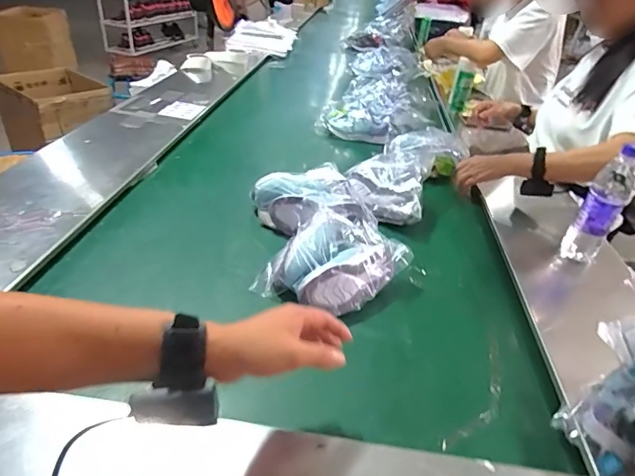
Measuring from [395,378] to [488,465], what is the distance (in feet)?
0.535

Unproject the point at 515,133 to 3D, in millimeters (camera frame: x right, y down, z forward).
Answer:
(754, -398, 1674)

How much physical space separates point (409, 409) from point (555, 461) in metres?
0.184

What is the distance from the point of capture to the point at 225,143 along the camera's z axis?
4.039ft

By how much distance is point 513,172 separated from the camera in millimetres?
1032

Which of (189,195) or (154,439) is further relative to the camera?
(189,195)

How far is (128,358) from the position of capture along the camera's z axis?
1.220 feet

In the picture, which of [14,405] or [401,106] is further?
[401,106]

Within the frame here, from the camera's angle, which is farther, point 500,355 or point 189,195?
point 189,195

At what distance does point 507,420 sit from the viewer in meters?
0.566

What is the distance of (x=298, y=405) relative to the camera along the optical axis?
56.5 centimetres

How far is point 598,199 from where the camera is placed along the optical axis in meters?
0.807

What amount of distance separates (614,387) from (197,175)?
920 mm

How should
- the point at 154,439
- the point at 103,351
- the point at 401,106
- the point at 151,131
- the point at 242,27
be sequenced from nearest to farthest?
1. the point at 103,351
2. the point at 154,439
3. the point at 151,131
4. the point at 401,106
5. the point at 242,27

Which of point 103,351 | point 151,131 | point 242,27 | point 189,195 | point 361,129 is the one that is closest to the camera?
point 103,351

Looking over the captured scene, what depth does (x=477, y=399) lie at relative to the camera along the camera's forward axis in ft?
1.938

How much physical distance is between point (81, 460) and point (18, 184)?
0.671 m

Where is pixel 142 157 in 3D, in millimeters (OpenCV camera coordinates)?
(-415, -192, 1045)

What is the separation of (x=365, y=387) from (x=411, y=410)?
6.7cm

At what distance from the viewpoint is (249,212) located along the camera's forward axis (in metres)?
0.957

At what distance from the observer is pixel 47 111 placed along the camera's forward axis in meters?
1.749

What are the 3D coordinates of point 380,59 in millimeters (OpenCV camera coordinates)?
(304, -861, 2130)

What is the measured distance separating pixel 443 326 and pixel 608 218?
396 millimetres
